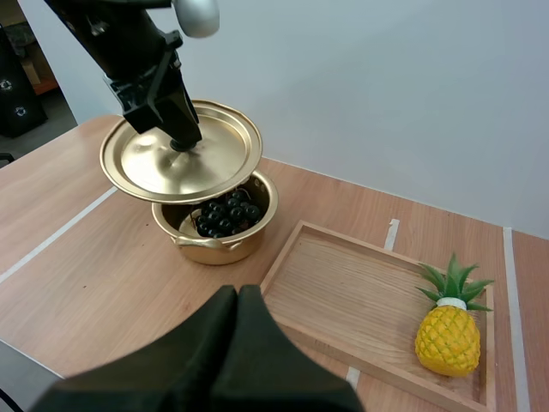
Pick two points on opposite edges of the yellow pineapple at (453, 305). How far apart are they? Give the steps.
Actual size ≈ 12.2 cm
Edges: (447, 375), (457, 263)
Size in pixels = √((457 - 447)² + (375 - 263)²) = 112 px
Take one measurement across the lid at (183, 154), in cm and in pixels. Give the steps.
Actual size ≈ 16.9 cm
Edges: (106, 175), (259, 134)
Size in pixels = √((259 - 106)² + (175 - 134)²) = 158 px
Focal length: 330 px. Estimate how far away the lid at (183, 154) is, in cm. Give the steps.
Depth = focal length · actual size / size in pixels = 330 · 16.9 / 158 = 35.3 cm
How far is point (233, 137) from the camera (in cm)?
39.2
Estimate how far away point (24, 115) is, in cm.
202.4
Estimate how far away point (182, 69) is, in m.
0.590
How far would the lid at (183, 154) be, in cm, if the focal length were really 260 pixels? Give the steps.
Depth = focal length · actual size / size in pixels = 260 · 16.9 / 158 = 27.8 cm
